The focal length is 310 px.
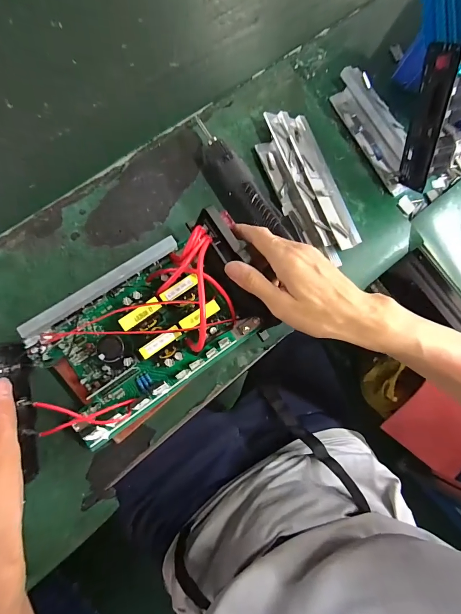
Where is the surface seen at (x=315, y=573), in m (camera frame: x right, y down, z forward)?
(0.085, 0.268, 0.309)

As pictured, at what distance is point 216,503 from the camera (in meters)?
0.444

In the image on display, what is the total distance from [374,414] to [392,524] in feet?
2.691

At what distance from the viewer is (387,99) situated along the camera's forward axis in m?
0.424

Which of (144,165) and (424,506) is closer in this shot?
(144,165)

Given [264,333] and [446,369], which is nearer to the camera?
[446,369]

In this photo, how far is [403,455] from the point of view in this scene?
1.063 meters

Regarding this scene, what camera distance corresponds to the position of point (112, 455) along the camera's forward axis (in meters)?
0.322

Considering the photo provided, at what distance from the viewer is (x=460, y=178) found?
418 mm

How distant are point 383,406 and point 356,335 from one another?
0.936 meters

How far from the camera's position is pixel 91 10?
0.443 m

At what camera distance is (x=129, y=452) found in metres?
0.327

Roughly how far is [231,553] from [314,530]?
0.109 m

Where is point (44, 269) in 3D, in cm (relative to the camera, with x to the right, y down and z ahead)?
(-20.4, -4.1, 33.7)

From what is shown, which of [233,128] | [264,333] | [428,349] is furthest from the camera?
[233,128]

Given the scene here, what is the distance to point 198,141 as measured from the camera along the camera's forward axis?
0.378m

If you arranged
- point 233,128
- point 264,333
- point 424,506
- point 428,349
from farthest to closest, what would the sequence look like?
point 424,506, point 233,128, point 264,333, point 428,349

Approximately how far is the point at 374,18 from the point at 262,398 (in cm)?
59.5

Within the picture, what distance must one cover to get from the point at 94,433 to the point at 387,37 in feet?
2.039

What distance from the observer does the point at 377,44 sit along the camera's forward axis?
431mm

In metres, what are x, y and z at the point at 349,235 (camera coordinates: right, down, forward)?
(0.145, -0.088, 0.377)

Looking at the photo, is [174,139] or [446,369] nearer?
[446,369]

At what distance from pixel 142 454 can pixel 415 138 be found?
474mm
